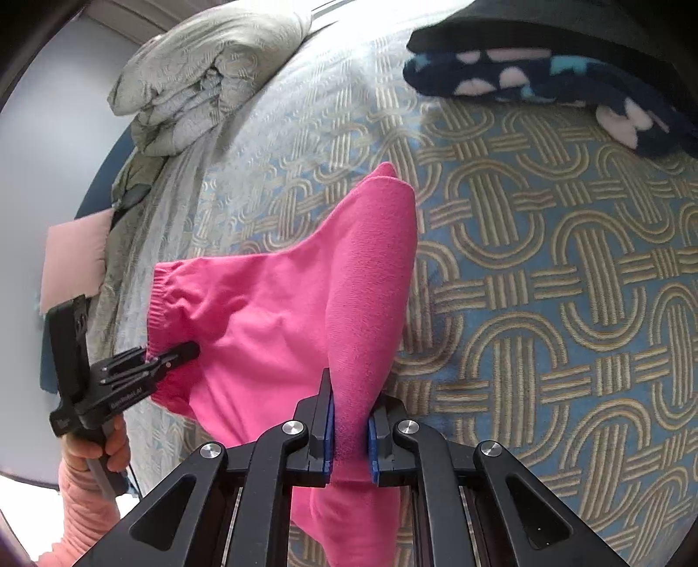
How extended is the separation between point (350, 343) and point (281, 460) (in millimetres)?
47

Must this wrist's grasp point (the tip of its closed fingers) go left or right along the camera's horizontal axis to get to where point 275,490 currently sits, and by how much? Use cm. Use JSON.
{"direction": "left", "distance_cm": 1.9}

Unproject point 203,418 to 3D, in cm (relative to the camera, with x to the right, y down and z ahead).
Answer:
(-13.0, 9.9, 19.6)

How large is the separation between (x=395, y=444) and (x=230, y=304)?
18.1 cm

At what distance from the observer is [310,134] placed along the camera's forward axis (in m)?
0.294

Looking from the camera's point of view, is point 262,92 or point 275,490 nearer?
point 275,490

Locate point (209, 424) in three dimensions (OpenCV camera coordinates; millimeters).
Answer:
(-122, 102, 191)

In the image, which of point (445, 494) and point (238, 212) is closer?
point (445, 494)

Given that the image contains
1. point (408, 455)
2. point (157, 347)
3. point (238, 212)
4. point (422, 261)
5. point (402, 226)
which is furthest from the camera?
point (238, 212)

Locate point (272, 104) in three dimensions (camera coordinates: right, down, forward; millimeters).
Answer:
(-159, -401, 409)

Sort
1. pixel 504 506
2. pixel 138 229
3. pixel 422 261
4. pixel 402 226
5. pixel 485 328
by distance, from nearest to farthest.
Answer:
1. pixel 504 506
2. pixel 402 226
3. pixel 485 328
4. pixel 422 261
5. pixel 138 229

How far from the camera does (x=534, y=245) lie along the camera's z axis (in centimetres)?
13.8

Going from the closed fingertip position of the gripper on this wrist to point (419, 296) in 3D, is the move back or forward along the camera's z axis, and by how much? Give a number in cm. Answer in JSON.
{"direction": "forward", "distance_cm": 4.2}

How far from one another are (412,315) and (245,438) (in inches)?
5.99

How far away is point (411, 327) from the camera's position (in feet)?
0.553

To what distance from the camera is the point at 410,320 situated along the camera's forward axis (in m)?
0.170

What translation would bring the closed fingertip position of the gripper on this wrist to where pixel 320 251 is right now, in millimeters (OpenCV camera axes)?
(-21, -71, 40)

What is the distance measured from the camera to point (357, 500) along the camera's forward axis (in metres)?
0.096

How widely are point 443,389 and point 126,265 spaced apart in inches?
37.99

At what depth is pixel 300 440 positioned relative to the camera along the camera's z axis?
73 millimetres

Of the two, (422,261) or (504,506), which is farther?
(422,261)

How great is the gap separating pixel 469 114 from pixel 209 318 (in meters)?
0.300

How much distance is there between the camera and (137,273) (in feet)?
1.861

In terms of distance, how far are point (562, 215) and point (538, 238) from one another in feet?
0.092

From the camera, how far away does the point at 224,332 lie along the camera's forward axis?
20.9 centimetres

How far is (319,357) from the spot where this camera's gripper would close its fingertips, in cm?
3.2

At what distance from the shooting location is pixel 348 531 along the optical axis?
0.308ft
